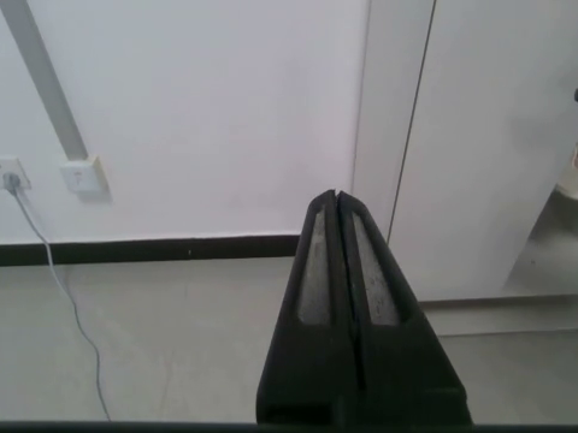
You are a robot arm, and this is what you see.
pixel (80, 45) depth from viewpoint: 74.3 cm
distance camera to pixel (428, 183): 62.7 cm
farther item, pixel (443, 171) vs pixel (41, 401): Pixel (41, 401)
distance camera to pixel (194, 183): 93.3 cm
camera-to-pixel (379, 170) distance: 63.5 cm
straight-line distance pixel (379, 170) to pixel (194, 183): 47.8 cm
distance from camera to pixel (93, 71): 77.2 cm
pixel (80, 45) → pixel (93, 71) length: 5.0 cm
